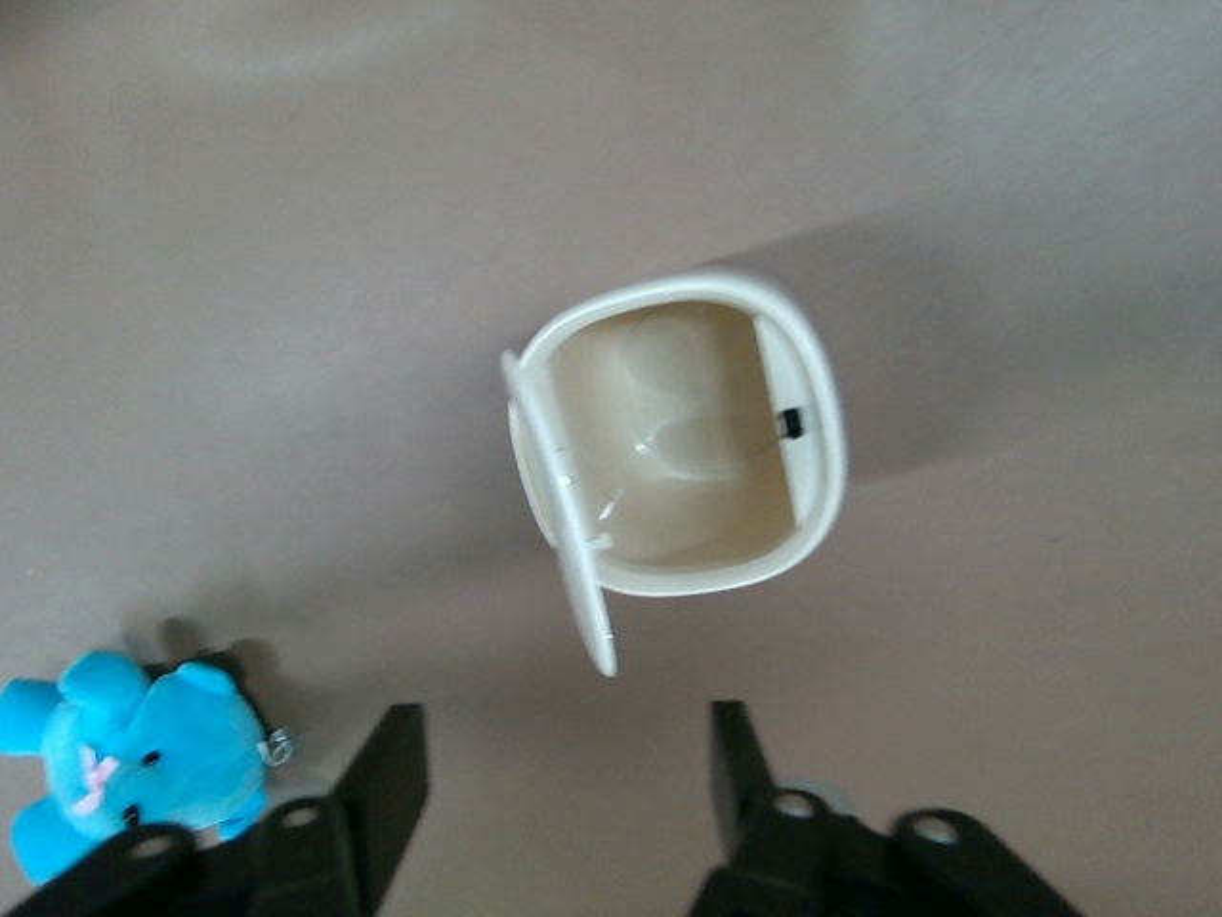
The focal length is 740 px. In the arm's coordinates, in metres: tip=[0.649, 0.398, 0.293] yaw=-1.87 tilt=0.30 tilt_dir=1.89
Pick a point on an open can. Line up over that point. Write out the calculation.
Open can: pixel (678, 442)
Spot straight below the gripper: (718, 422)
Offset right in the picture ≈ -0.021 m
Offset up in the picture ≈ -0.012 m
Picture right, in the arm's axes = (cos(yaw), sin(yaw)) = (cos(-1.87), sin(-1.87)) = (-0.295, -0.956)
Picture up, in the arm's axes = (-sin(yaw), cos(yaw)) = (0.956, -0.295)
Move = offset right * picture right + offset up * picture up = -0.021 * (-0.295, -0.956) + (-0.012) * (0.956, -0.295) = (-0.005, 0.024) m
Goal = tip + move = (0.649, 0.398) + (-0.005, 0.024) = (0.644, 0.422) m
Distance to move = sqrt((-0.005)^2 + 0.024^2) = 0.025 m
Lined up to begin with (within 0.02 m)? 0.025 >= 0.02, so no
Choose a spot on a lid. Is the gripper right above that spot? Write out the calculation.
Lid: pixel (558, 507)
Spot straight below the gripper: (718, 422)
Offset right in the picture ≈ -0.051 m
Offset up in the picture ≈ -0.009 m
Picture right, in the arm's axes = (cos(yaw), sin(yaw)) = (cos(-1.87), sin(-1.87)) = (-0.295, -0.956)
Picture up, in the arm's axes = (-sin(yaw), cos(yaw)) = (0.956, -0.295)
Move = offset right * picture right + offset up * picture up = -0.051 * (-0.295, -0.956) + (-0.009) * (0.956, -0.295) = (0.006, 0.051) m
Goal = tip + move = (0.649, 0.398) + (0.006, 0.051) = (0.655, 0.449) m
Distance to move = sqrt(0.006^2 + 0.051^2) = 0.051 m
Lined up (within 0.02 m)? 0.051 >= 0.02, so no
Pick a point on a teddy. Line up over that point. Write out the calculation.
Teddy: pixel (134, 757)
Spot straight below the gripper: (718, 422)
Offset right in the picture ≈ -0.349 m
Offset up in the picture ≈ -0.207 m
Picture right, in the arm's axes = (cos(yaw), sin(yaw)) = (cos(-1.87), sin(-1.87)) = (-0.295, -0.956)
Picture up, in the arm's axes = (-sin(yaw), cos(yaw)) = (0.956, -0.295)
Move = offset right * picture right + offset up * picture up = -0.349 * (-0.295, -0.956) + (-0.207) * (0.956, -0.295) = (-0.095, 0.395) m
Goal = tip + move = (0.649, 0.398) + (-0.095, 0.395) = (0.554, 0.793) m
Distance to move = sqrt((-0.095)^2 + 0.395^2) = 0.406 m
Lined up to begin with (within 0.02 m)? 0.406 >= 0.02, so no
